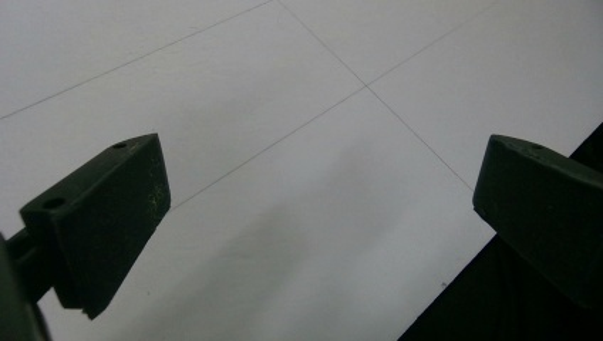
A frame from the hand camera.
Estimate the true distance between the spot at pixel x=534, y=101 and the spot at pixel x=251, y=264. -> 8 inches
Looking at this photo, what's the depth of the spot at pixel x=175, y=316? -> 5 inches
From this vantage point, how far off is the spot at pixel x=251, y=264? -> 6 inches
From the viewpoint of this shot, is the spot at pixel x=568, y=27 under 22 inches away? -> Yes
depth of the spot at pixel x=534, y=101 -> 8 inches
For this image, determine the depth of the spot at pixel x=420, y=313. -> 5 inches
Estimate the camera's range to the spot at pixel x=410, y=16. -> 9 inches
How far are the spot at pixel x=420, y=313 and the spot at pixel x=113, y=114 from each other? -> 7 inches
